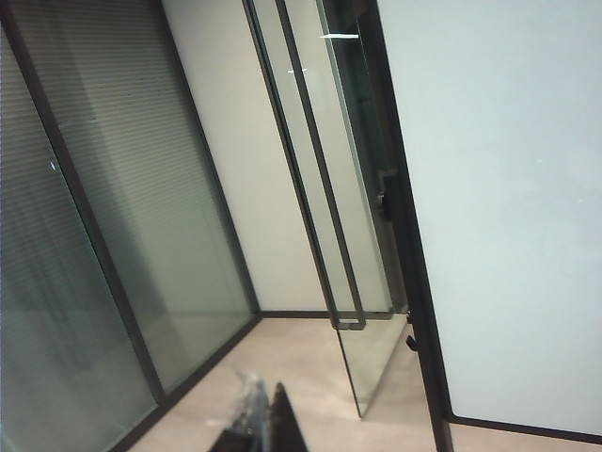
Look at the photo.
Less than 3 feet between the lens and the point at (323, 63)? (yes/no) no
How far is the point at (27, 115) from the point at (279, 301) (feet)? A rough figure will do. 6 feet
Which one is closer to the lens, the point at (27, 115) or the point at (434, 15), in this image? the point at (434, 15)
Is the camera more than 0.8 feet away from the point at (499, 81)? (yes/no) yes
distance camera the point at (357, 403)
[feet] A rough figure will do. 6 feet
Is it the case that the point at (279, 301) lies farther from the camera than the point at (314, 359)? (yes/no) yes
